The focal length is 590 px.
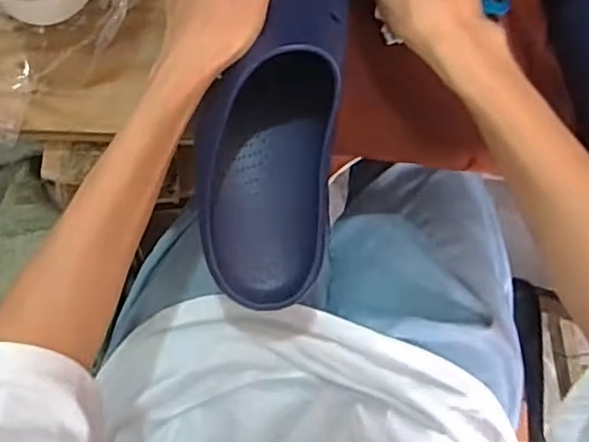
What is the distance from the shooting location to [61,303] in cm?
32.1

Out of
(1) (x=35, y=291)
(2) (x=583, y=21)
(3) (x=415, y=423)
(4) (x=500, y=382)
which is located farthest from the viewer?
(4) (x=500, y=382)

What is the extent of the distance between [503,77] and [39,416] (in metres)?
0.328

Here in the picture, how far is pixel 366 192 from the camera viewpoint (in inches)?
25.14

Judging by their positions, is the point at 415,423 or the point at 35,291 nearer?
the point at 35,291

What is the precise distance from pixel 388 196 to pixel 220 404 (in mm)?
268

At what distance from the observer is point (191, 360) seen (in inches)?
20.18

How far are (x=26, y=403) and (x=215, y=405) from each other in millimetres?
204

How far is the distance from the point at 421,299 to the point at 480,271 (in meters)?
0.063

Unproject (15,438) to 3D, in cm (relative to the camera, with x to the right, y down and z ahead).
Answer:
(-13.8, 10.6, 28.7)

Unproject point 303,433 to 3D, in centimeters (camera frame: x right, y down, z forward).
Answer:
(0.2, 15.8, 47.2)

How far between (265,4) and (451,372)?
1.192 feet

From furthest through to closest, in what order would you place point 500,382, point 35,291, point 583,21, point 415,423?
1. point 500,382
2. point 415,423
3. point 583,21
4. point 35,291

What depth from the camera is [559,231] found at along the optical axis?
0.386 meters

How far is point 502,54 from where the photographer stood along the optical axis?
37.6 centimetres

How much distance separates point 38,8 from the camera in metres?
0.398

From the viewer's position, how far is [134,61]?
0.450 m

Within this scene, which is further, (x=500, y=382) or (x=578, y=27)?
(x=500, y=382)

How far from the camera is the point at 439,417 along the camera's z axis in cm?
55.1

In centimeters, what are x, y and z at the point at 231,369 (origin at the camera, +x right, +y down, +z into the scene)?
(-5.8, 12.3, 51.6)

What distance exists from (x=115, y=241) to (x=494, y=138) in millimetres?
243

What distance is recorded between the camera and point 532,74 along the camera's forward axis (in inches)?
20.06

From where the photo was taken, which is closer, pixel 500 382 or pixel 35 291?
pixel 35 291
